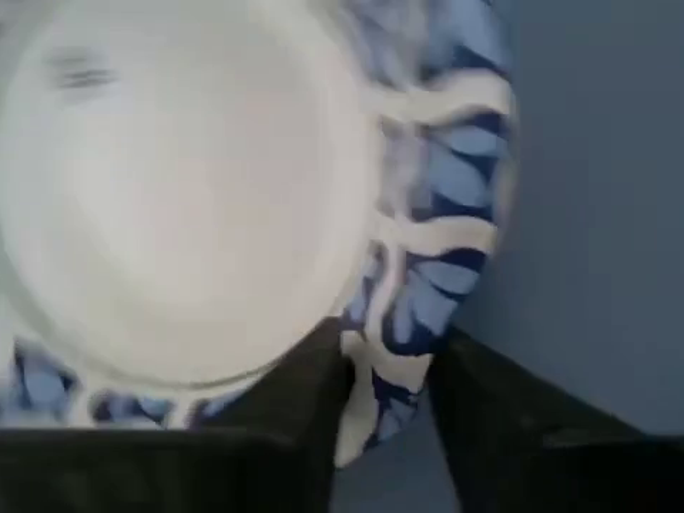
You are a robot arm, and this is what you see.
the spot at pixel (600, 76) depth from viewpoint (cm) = 13.8
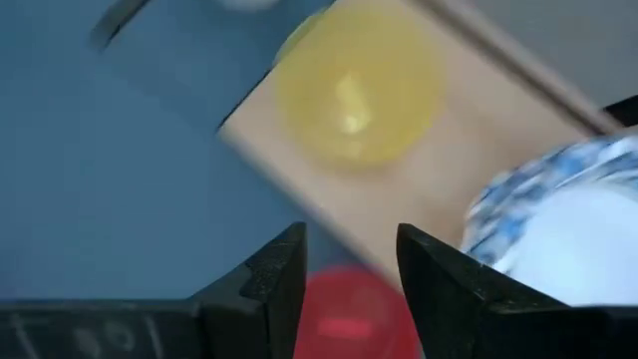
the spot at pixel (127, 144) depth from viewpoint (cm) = 36.9
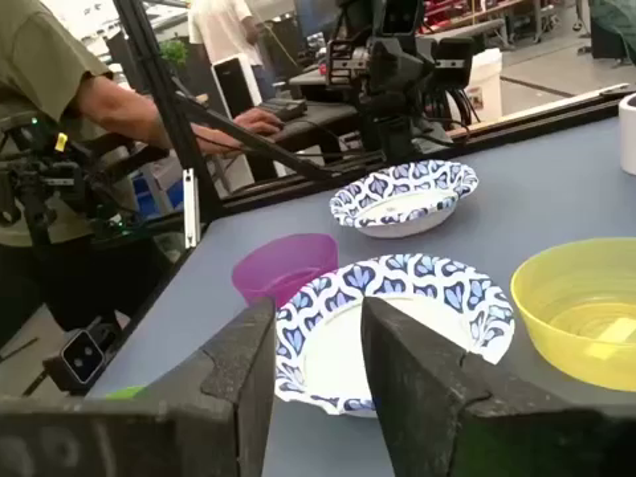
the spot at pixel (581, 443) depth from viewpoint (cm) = 4.0
